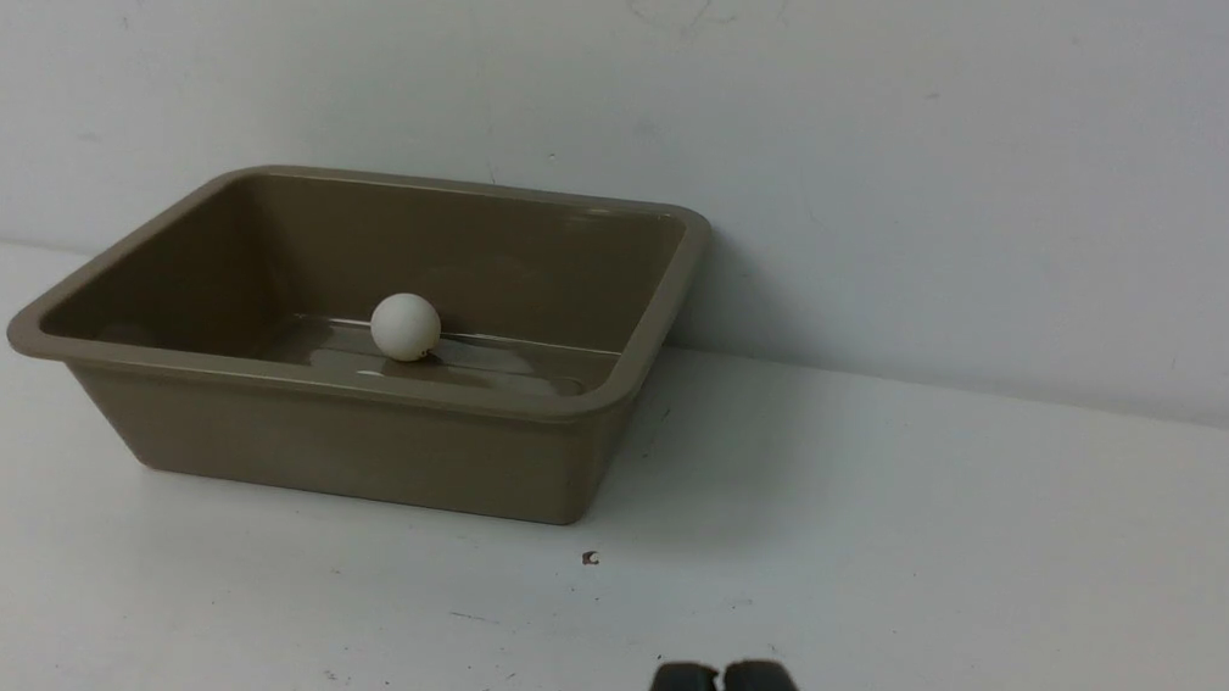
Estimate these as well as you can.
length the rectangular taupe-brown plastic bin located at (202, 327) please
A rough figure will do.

Roughly 31 cm at its longest.

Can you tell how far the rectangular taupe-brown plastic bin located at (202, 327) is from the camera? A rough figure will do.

It's 64 cm away.

